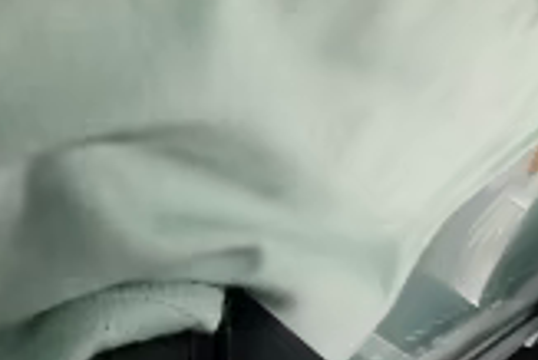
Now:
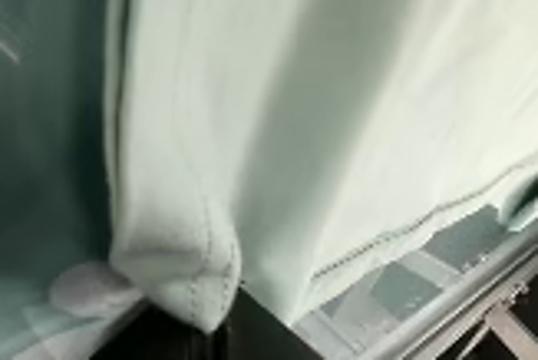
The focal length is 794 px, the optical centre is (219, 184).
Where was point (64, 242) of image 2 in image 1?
out of view
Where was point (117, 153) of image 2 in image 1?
out of view
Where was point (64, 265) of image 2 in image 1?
out of view
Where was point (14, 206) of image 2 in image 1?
out of view
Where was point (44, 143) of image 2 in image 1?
out of view
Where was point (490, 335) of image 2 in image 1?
out of view
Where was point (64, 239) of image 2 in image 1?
out of view
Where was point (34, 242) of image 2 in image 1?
out of view
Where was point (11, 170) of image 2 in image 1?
out of view
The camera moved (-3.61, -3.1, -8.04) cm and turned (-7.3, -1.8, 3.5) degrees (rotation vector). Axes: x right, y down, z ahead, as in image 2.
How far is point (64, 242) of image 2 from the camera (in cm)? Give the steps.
In image 1: out of view, so can't triangulate
Estimated depth ≈ 13.9 cm
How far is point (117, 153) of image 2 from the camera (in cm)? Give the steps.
In image 1: out of view, so can't triangulate
Estimated depth ≈ 13.3 cm
